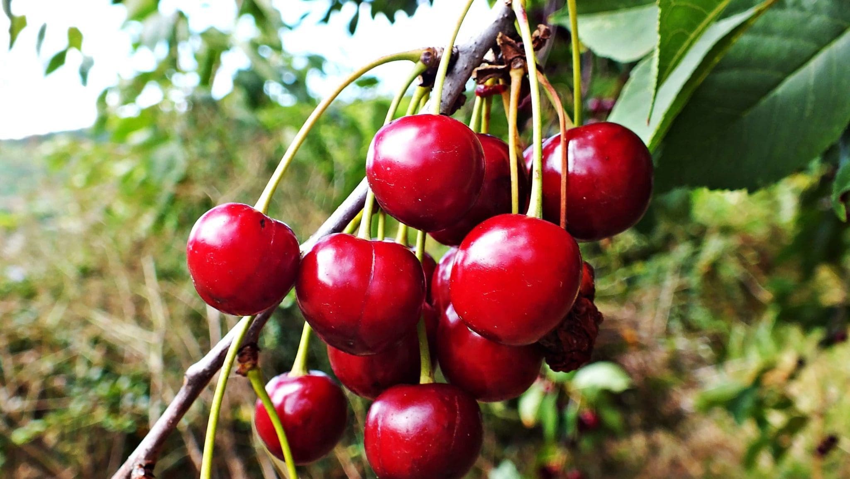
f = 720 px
[request] Test: the dark red cherry at column 516, row 277 width greater than 3.4 cm? Reply YES or NO.
[reply] NO
[request] What's the depth of the dark red cherry at column 516, row 277 in this frame? Use cm.
[reply] 9.9
[request] Distance of the cherry stem at column 315, row 118 from the lens? Use cm.
[reply] 11.4
